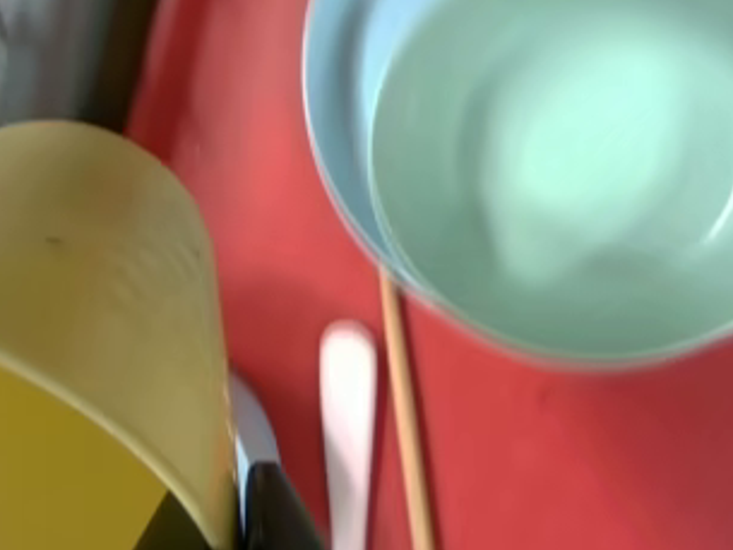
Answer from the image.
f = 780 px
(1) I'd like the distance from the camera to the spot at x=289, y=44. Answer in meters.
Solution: 0.296 m.
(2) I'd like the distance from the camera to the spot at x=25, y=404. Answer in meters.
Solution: 0.133 m.
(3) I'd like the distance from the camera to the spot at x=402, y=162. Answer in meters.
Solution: 0.247 m.
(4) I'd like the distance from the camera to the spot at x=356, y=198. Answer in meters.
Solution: 0.279 m.
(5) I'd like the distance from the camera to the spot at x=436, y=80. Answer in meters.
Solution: 0.249 m.
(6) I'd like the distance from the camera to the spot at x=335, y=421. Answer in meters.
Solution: 0.299 m.
